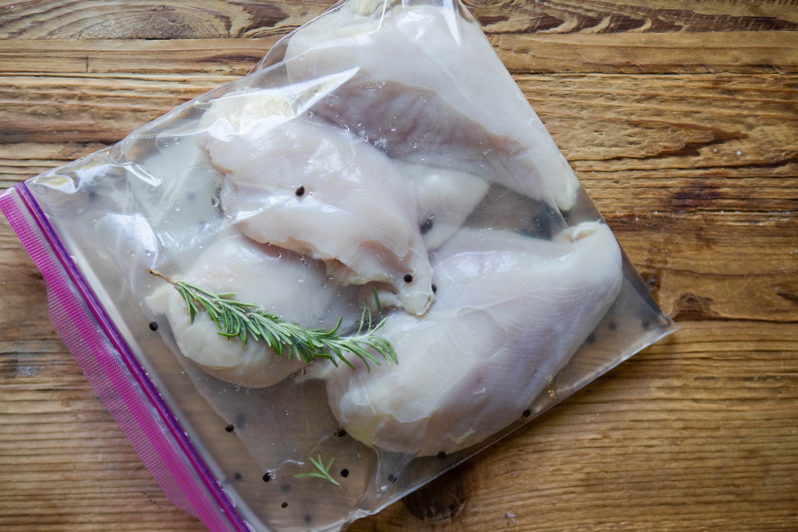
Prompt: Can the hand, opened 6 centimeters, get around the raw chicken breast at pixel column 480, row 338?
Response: no

